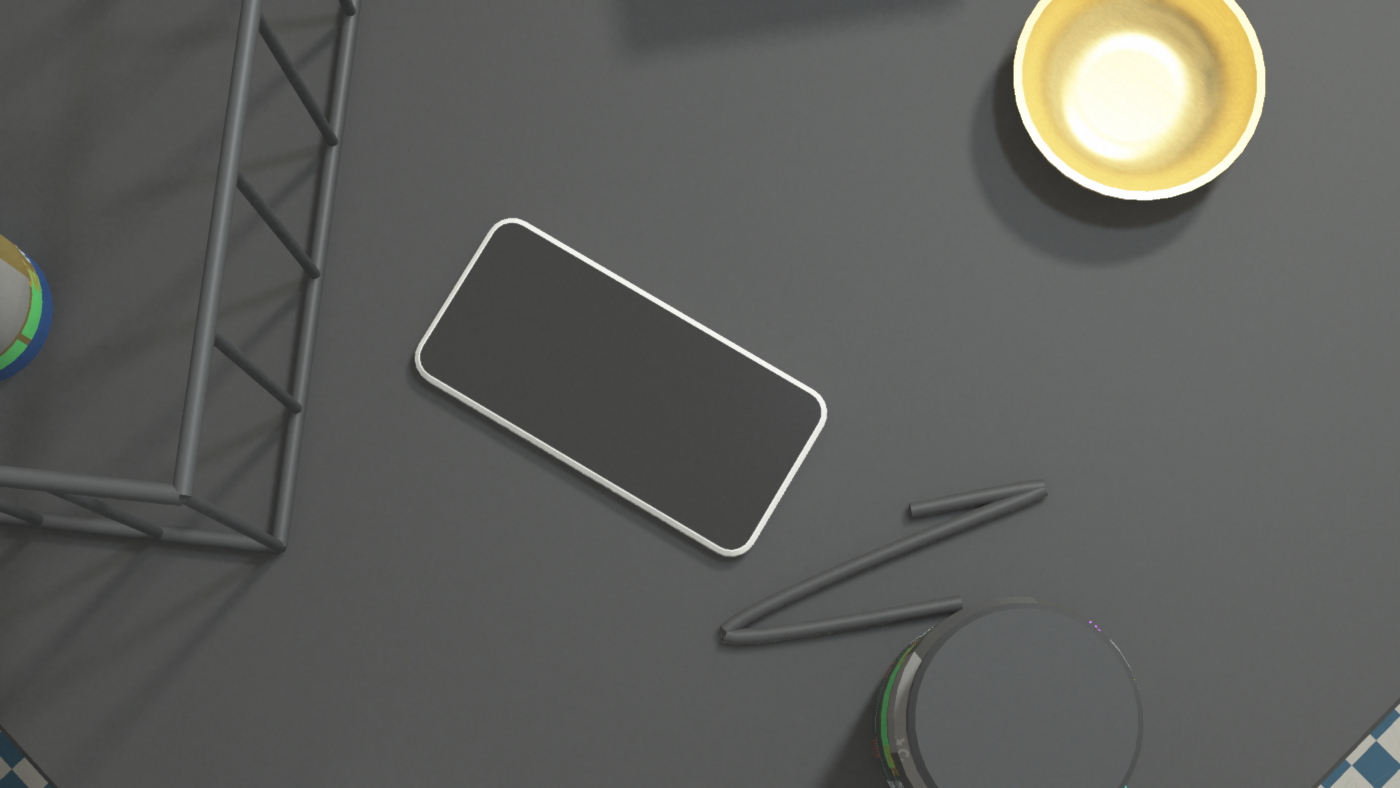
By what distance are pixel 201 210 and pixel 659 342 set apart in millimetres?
184

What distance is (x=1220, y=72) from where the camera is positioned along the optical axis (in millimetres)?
915

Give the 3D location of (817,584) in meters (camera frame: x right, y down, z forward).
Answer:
(0.044, 0.071, 0.890)

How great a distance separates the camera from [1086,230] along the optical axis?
917 mm

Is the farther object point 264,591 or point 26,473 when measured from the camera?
point 264,591

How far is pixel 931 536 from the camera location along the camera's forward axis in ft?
2.93

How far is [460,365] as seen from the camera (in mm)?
901

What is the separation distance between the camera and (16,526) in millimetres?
897

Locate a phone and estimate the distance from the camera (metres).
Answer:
(621, 387), 0.900 metres

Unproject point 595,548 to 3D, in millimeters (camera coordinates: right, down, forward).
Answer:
(-39, 58, 899)

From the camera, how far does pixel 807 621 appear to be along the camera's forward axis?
890 millimetres

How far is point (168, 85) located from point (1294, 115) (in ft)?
1.43

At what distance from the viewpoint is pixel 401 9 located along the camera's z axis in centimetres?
93.2

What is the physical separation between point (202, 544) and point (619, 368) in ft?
0.55

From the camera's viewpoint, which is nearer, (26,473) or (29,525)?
(26,473)

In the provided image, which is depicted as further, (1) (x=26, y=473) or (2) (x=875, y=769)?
(2) (x=875, y=769)

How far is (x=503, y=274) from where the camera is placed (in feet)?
2.98

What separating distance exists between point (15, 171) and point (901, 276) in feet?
1.12
